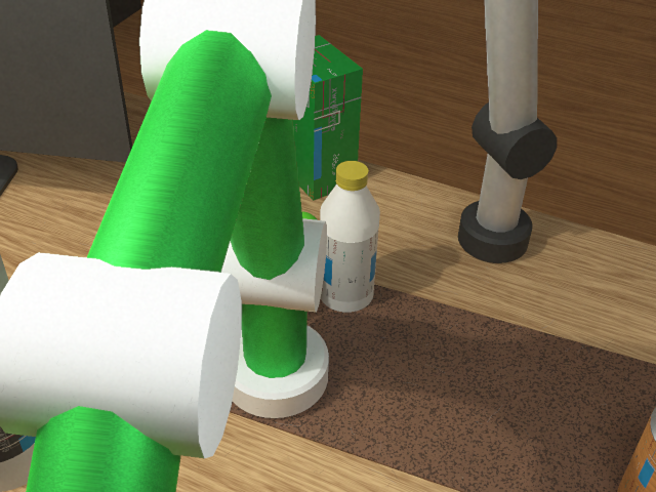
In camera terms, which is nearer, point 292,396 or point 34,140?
point 292,396

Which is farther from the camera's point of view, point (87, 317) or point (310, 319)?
point (310, 319)

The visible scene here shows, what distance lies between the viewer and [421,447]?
73.9 centimetres

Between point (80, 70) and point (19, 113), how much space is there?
98 mm

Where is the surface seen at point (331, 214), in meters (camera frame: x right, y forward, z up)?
(0.003, 0.790, 0.030)

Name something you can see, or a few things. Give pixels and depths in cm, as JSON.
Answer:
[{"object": "bottle", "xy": [350, 240], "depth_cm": 79.6}]

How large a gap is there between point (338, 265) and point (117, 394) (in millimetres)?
520

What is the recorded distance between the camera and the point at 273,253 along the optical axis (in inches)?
24.53

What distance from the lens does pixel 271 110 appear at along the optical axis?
453mm

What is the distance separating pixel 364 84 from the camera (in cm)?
276.4

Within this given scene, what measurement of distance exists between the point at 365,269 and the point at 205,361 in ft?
1.716

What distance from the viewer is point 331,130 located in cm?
94.9

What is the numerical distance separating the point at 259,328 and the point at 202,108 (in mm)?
343

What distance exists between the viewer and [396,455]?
0.732 metres

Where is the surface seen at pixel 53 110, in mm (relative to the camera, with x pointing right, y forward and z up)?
(-290, 878, 144)

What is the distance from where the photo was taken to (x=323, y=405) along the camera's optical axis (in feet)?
2.529

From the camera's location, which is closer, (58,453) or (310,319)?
(58,453)

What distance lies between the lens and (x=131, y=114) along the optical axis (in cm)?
113.6
